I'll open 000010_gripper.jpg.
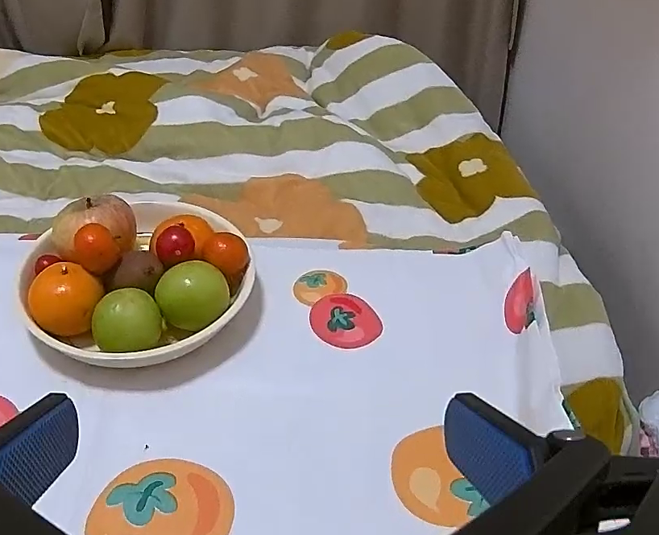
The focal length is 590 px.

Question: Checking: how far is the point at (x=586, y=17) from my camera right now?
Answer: 43.4 in

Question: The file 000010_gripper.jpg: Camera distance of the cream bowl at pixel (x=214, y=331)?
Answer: 16.8 in

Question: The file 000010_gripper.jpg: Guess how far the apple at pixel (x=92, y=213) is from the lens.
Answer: 18.3 in

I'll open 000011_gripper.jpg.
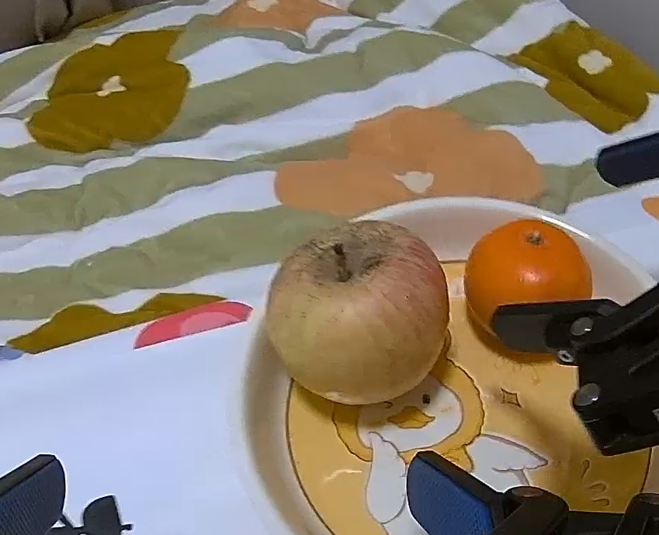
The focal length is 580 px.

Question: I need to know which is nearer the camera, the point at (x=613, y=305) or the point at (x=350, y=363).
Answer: the point at (x=613, y=305)

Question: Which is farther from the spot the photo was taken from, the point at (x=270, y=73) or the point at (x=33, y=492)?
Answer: the point at (x=270, y=73)

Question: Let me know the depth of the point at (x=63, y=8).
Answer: 37.6 in

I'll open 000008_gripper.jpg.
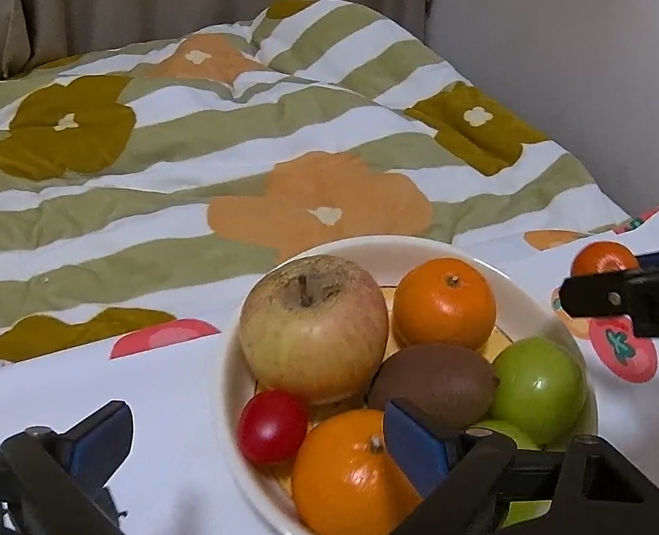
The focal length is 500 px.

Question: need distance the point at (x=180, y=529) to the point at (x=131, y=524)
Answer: 1.0 in

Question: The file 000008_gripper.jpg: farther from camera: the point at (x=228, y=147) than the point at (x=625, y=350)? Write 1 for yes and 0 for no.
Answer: 1

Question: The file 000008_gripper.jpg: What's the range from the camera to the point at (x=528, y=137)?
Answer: 29.9 in

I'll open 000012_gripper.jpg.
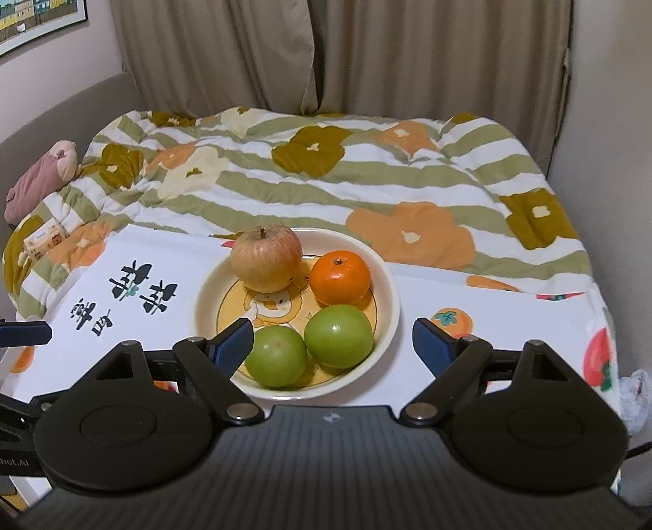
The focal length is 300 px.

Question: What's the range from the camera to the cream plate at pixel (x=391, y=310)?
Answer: 10.5 in

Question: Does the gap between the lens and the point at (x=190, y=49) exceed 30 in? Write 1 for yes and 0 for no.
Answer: 1

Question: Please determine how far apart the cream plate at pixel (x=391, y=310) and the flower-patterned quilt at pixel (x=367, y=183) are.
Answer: 21.9 in

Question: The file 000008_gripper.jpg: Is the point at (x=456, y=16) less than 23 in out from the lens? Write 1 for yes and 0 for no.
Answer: 0

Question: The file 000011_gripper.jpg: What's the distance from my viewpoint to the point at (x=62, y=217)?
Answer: 25.4 in

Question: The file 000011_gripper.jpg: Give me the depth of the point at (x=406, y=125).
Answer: 26.5 in

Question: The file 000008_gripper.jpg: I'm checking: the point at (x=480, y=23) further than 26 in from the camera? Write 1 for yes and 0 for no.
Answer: 1

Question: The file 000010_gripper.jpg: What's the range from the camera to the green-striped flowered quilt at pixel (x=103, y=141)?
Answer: 40.5 in

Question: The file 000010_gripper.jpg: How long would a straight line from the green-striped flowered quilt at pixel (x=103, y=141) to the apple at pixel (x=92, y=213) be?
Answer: 25.0 in

